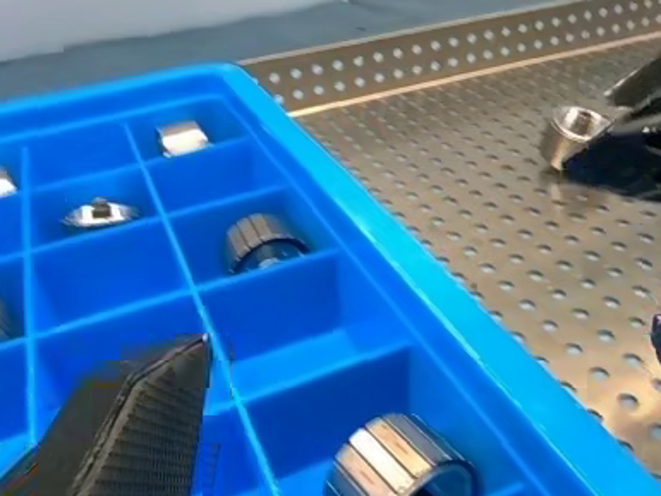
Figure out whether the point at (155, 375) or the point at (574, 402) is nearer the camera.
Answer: The point at (155, 375).
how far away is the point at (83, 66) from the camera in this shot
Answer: Approx. 58.2 centimeters.
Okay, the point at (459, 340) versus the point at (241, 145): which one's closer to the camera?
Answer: The point at (459, 340).
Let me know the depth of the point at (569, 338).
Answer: Approx. 25.1 centimeters.
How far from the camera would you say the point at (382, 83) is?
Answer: Approx. 47.0 centimeters.
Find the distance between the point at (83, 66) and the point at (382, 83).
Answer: Approx. 27.0 centimeters.
